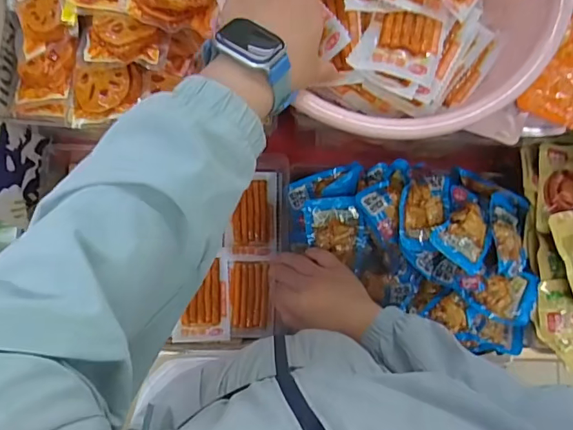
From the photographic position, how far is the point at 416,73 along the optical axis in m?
0.427

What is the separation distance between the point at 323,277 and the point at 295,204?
10.6 centimetres

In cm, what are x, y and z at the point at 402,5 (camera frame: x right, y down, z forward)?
(10.8, -19.6, 43.5)

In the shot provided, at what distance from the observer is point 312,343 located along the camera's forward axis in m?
0.469

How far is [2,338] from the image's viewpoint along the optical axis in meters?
0.225

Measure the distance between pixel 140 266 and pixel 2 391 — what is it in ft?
0.301

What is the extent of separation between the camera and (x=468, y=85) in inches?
18.41

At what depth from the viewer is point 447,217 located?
547 mm

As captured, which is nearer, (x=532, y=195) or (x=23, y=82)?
(x=23, y=82)

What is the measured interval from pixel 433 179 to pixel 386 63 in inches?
7.15

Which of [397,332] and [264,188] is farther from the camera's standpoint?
[264,188]

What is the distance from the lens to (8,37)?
0.508 m

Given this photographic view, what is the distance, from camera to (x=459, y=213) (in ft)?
1.768

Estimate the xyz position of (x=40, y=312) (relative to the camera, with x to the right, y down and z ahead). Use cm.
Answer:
(-12.4, 4.9, 23.5)

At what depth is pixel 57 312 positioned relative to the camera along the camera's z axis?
0.239m

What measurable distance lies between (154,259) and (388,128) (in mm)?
228

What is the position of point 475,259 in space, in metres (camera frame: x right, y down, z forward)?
(0.218, 0.051, 0.534)

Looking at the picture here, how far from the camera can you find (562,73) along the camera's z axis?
49.9cm

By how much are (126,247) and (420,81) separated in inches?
11.99

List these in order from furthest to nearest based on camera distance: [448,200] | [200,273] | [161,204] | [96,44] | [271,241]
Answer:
[271,241], [448,200], [96,44], [200,273], [161,204]

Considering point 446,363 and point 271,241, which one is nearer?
point 446,363

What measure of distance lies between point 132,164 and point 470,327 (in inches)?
17.99

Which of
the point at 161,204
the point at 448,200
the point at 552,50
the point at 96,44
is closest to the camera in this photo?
the point at 161,204
